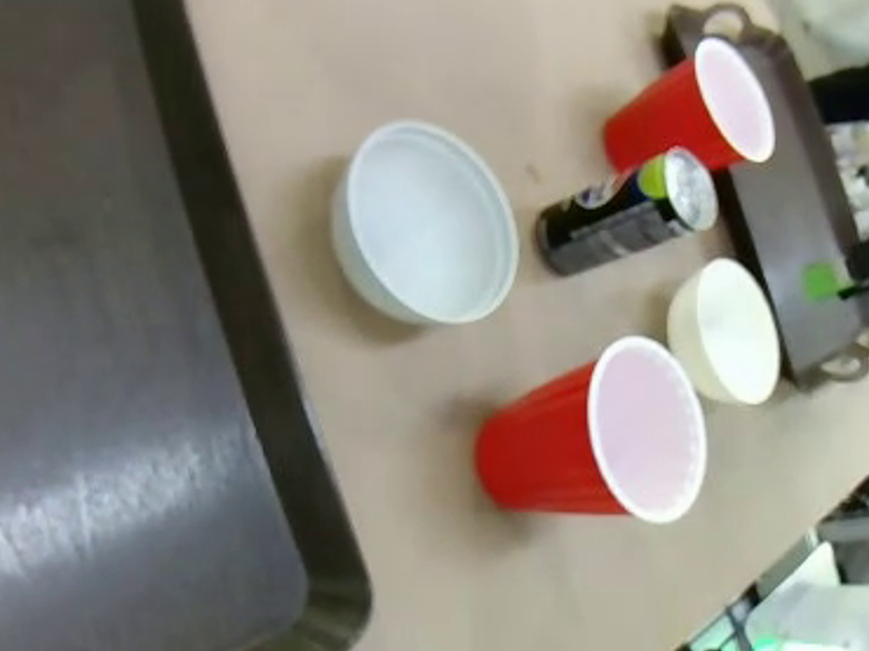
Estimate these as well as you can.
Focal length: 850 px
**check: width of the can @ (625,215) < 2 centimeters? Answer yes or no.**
No.

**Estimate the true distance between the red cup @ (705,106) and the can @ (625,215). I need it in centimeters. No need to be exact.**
13

